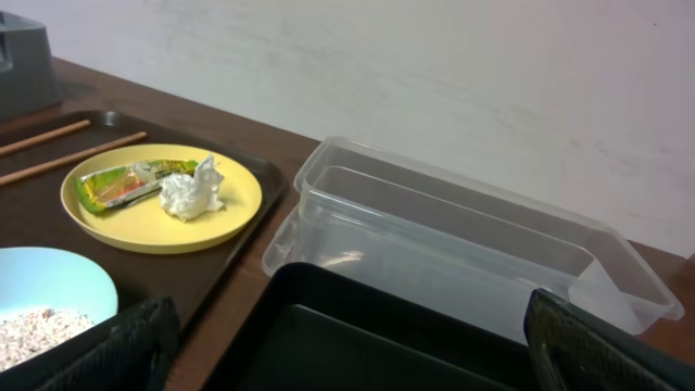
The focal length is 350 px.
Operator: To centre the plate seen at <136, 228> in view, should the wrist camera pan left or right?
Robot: left
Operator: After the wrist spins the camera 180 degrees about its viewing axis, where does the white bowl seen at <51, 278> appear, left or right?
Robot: right
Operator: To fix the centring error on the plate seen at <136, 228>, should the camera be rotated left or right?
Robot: left
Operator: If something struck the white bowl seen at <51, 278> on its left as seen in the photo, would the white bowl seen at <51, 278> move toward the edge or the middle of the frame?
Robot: the middle
